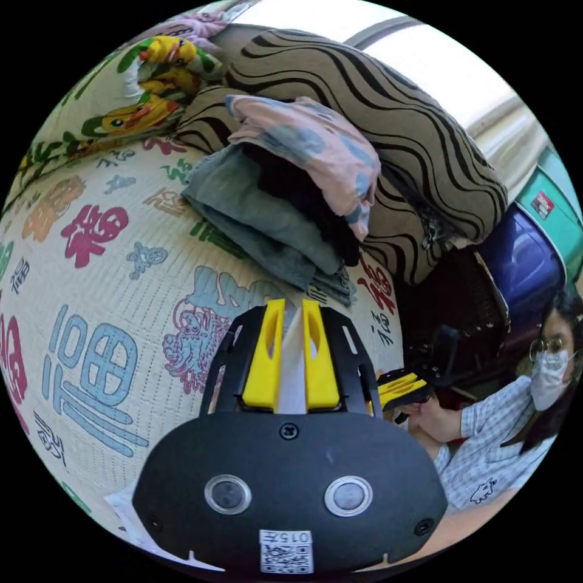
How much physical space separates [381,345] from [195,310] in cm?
44.2

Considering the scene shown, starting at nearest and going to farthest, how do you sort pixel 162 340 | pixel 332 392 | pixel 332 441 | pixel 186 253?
pixel 332 441, pixel 332 392, pixel 162 340, pixel 186 253

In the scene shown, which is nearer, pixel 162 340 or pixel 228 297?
pixel 162 340

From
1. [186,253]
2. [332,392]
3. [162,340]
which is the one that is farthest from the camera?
[186,253]

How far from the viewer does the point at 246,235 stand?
26.2 cm

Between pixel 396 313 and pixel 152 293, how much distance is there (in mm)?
684

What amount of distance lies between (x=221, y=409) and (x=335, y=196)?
0.871 ft

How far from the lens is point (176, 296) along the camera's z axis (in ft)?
0.640

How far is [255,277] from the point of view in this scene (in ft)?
0.930

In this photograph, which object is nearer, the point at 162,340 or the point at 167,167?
the point at 162,340

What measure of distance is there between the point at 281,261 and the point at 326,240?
0.099 meters

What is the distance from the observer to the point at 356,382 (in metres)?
0.066

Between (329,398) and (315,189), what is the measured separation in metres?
0.275

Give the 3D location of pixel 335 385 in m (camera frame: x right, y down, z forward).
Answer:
(0.017, 0.038, 0.066)

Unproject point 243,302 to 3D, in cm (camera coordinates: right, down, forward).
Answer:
(-7.9, 0.9, 25.0)

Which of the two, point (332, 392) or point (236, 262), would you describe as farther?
point (236, 262)

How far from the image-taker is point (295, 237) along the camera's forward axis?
27.4 centimetres

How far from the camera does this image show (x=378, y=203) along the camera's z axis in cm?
47.7

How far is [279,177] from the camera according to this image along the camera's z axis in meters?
0.235

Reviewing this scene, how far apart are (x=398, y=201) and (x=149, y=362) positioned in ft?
2.406

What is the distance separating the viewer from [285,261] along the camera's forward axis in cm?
27.3

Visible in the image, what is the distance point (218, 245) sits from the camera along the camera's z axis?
0.878 ft

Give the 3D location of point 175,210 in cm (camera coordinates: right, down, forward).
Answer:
(-22.0, -15.9, 24.2)
